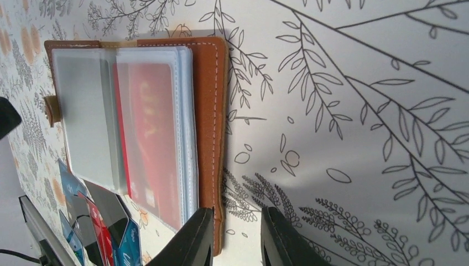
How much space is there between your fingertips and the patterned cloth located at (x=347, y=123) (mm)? About 55mm.
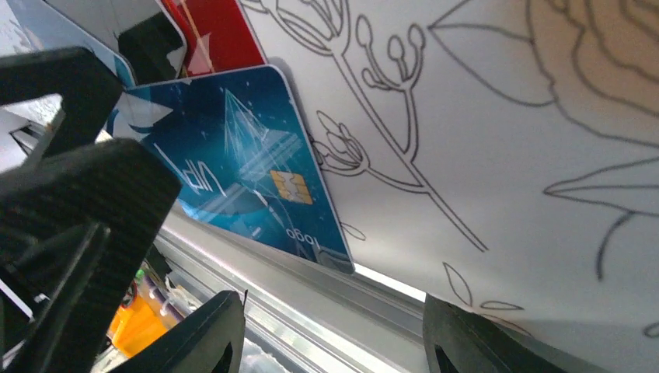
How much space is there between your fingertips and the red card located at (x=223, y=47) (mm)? About 73mm.
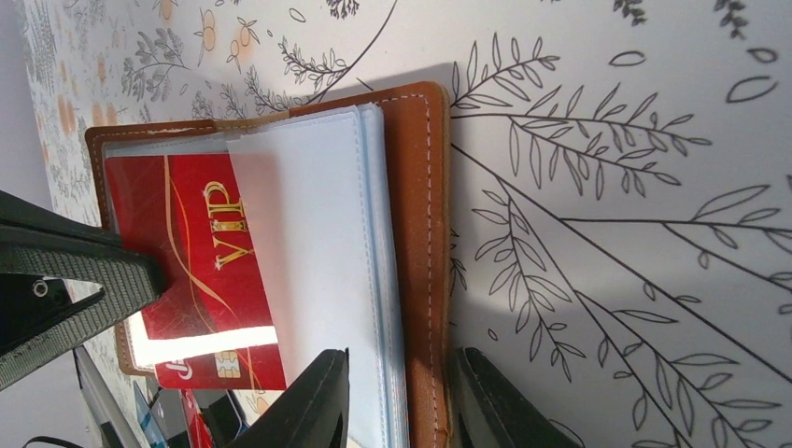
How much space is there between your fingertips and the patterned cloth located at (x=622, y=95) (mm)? About 72mm.
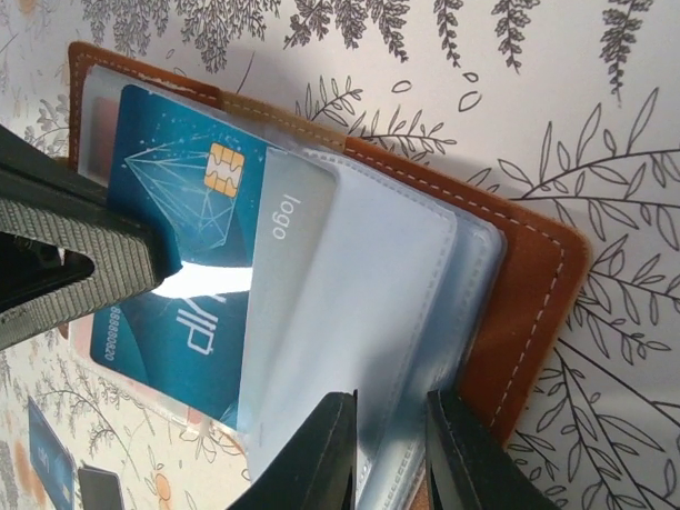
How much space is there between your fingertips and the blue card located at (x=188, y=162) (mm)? About 73mm.
